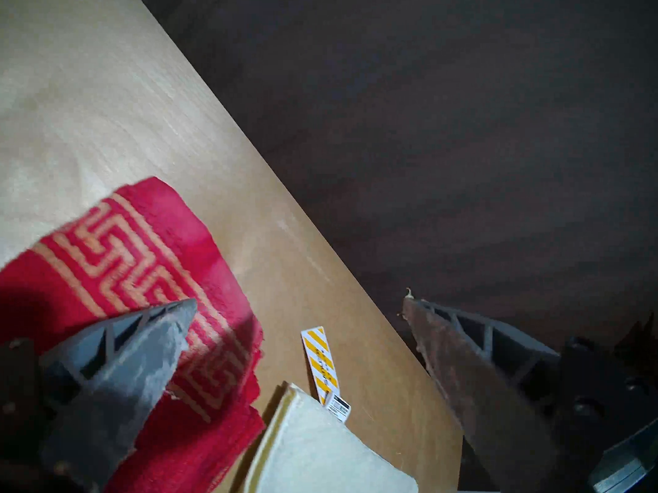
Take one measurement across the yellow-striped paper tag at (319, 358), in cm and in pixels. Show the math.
Real size ≈ 7.0 cm
Edge pixels: (311, 328), (329, 392)
Size in pixels = √((329 - 311)² + (392 - 328)²) = 66 px
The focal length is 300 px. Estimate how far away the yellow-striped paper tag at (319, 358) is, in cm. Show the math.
Depth = focal length · real size / size in pixels = 300 · 7.0 / 66 = 31.8 cm
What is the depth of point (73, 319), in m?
0.12
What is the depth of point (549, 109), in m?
0.64
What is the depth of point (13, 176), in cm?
15.3
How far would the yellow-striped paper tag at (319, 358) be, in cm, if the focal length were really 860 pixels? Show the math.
Depth = focal length · real size / size in pixels = 860 · 7.0 / 66 = 91.2 cm
